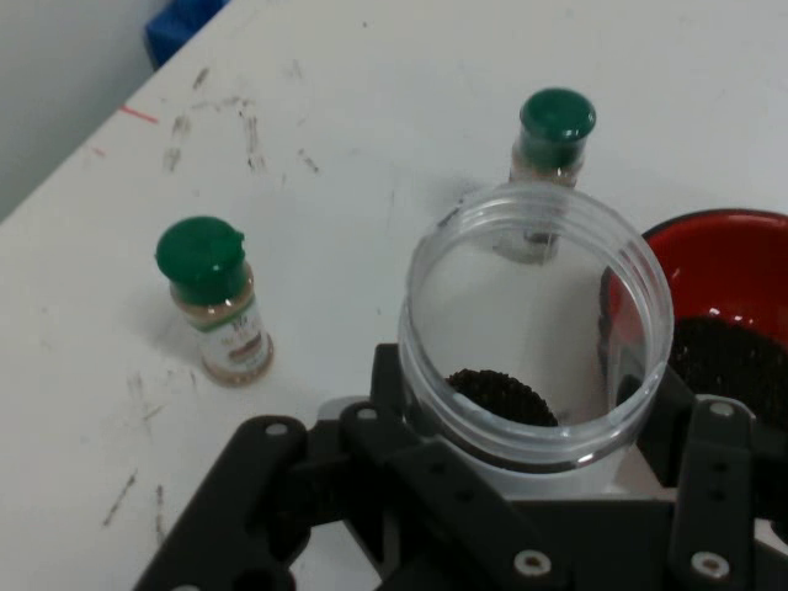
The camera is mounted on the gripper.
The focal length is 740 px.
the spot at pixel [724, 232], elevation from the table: 5 cm
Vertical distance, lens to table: 35 cm
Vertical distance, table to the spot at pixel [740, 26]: 0 cm
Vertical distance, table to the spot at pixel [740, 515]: 24 cm
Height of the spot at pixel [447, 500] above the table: 24 cm
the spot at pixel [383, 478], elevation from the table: 23 cm
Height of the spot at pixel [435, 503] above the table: 24 cm
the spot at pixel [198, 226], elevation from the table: 10 cm
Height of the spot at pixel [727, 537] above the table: 24 cm
